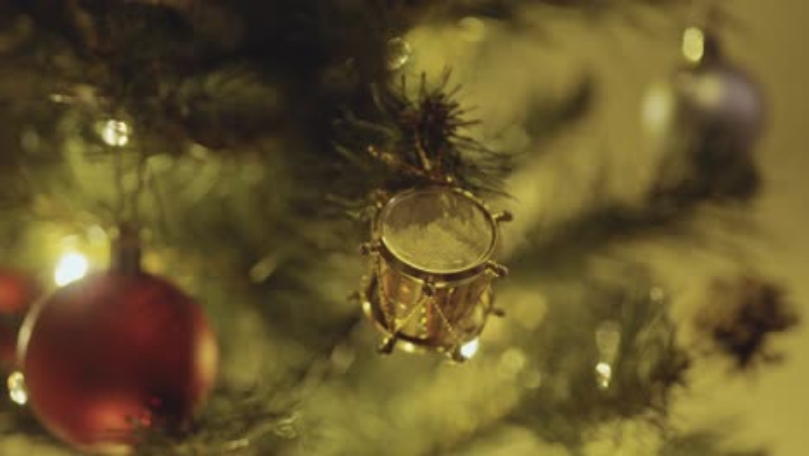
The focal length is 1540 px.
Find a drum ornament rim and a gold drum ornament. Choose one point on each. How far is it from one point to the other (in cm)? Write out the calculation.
Drum ornament rim: pixel (427, 270), depth ≈ 34.7 cm
Gold drum ornament: pixel (433, 270), depth ≈ 34.7 cm
Offset across the image ≈ 0.1 cm
Depth offset = 34.7 - 34.7 = 0.0 cm
Total distance = sqrt(offset across the image^2 + depth offset^2) = sqrt(0.1^2 + 0.0^2) = 0.1 cm
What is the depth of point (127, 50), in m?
0.391
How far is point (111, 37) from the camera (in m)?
0.389
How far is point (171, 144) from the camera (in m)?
0.415
